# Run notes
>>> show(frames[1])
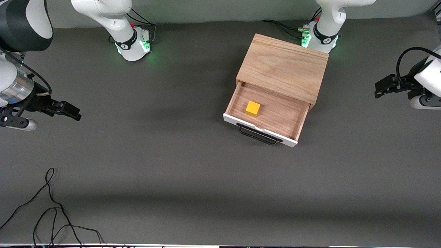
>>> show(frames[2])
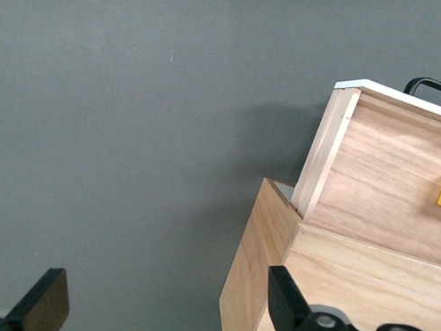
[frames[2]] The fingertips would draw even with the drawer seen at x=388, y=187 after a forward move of 30.5 cm.
